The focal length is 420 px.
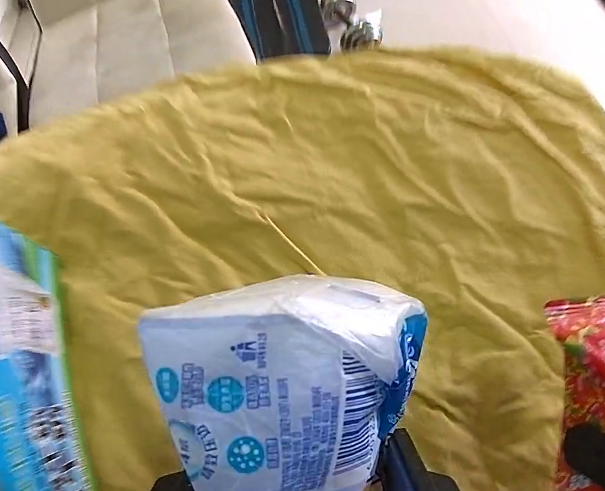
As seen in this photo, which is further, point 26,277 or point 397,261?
point 397,261

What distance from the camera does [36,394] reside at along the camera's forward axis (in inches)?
6.38

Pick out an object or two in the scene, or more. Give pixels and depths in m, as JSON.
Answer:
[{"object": "yellow cloth", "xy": [434, 195], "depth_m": 0.261}, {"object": "blue-and-white tissue pack", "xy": [279, 410], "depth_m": 0.072}]

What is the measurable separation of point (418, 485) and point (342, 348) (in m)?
0.036

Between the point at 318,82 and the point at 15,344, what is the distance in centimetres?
24.7

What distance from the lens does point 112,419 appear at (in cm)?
20.7

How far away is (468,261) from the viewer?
251 mm

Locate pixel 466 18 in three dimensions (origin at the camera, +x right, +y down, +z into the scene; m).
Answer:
(0.613, -0.910, 1.349)

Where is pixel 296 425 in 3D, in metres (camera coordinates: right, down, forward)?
(-0.001, 0.033, 0.072)

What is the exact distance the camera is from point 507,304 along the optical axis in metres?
0.242

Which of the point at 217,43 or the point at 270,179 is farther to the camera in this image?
the point at 217,43

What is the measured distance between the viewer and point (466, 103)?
0.933 ft

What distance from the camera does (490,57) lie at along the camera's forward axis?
0.318 meters

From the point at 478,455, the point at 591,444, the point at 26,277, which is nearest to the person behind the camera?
the point at 591,444

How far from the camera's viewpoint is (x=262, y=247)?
9.55 inches

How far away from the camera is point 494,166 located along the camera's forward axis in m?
0.268

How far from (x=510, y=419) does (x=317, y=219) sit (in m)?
0.173
